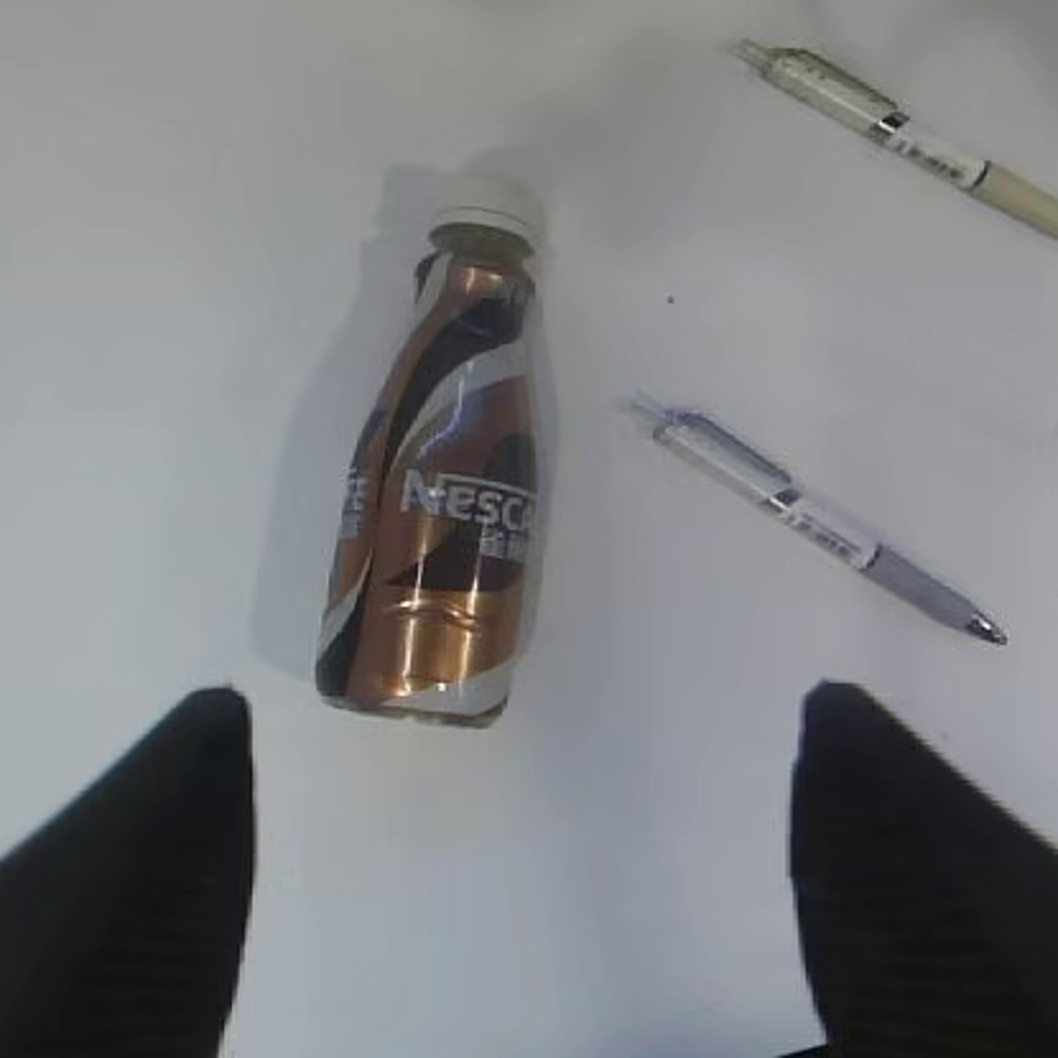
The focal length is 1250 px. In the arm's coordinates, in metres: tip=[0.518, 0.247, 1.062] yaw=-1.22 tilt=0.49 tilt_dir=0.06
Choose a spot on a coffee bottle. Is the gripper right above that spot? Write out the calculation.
Coffee bottle: at (444, 490)
Where the gripper would land: (390, 641)
Error right in the image ≈ 0.014 m
Error up in the image ≈ 0.042 m
Image right, in the arm's axes = (cos(yaw), sin(yaw)) = (cos(-1.22), sin(-1.22)) = (0.344, -0.939)
Image up, in the arm's axes = (-sin(yaw), cos(yaw)) = (0.939, 0.344)
Move = error right * image right + error up * image up = 0.014 * (0.344, -0.939) + 0.042 * (0.939, 0.344) = (0.044, 0.001) m
New position = tip + move = (0.518, 0.247) + (0.044, 0.001) = (0.562, 0.248) m
Length of the move = sqrt(0.044^2 + 0.001^2) = 0.044 m
Lined up (within 0.02 m)? 0.044 >= 0.02, so no
